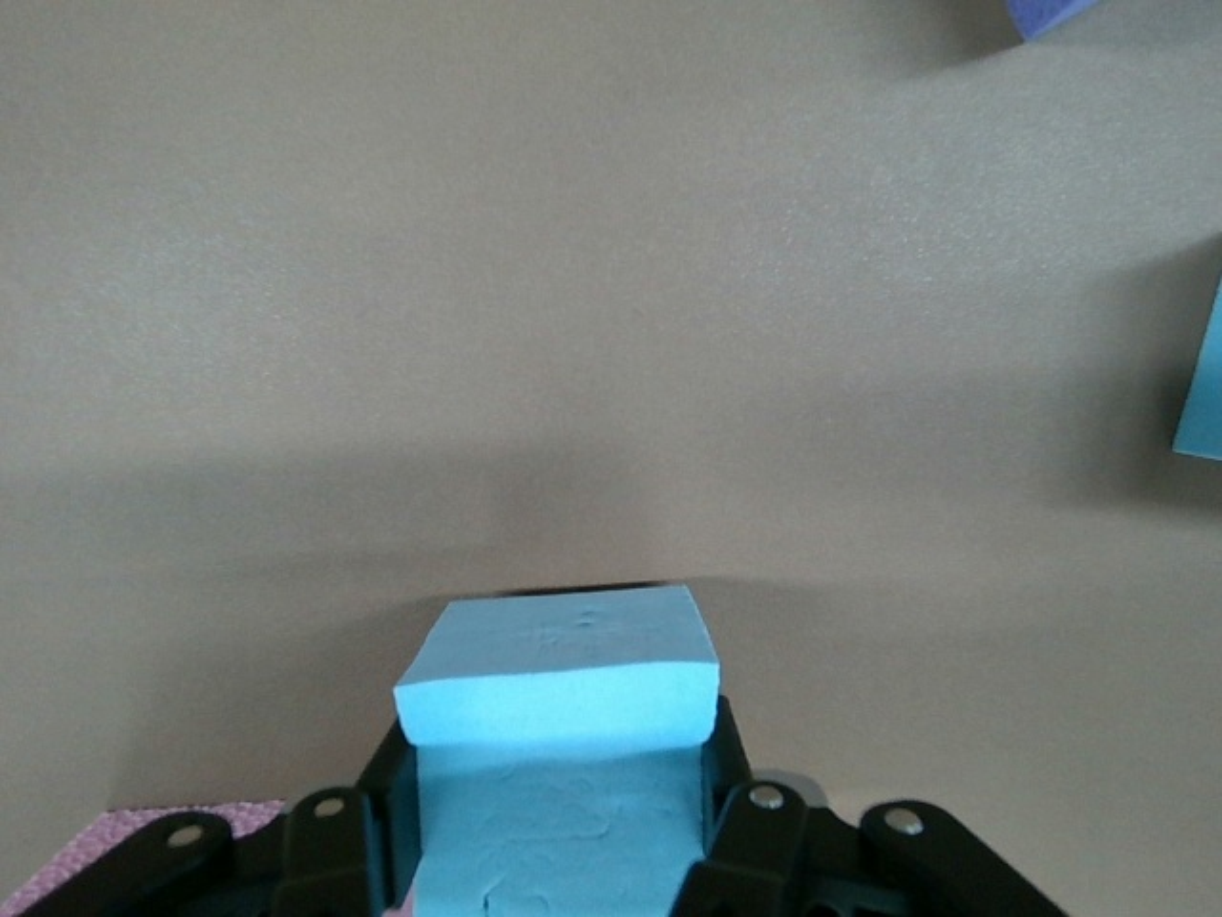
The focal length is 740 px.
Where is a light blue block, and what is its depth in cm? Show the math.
Pixel: (558, 715)
Edges: (419, 751), (699, 751)
Size in the image = 699 - 419 = 280 px
Physical size ~ 5.2 cm
Depth = focal length * physical size / size in the image = 740 * 5.2 / 280 = 13.7 cm
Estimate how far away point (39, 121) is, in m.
0.190
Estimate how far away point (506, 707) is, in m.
0.131
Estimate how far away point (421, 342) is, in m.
0.192
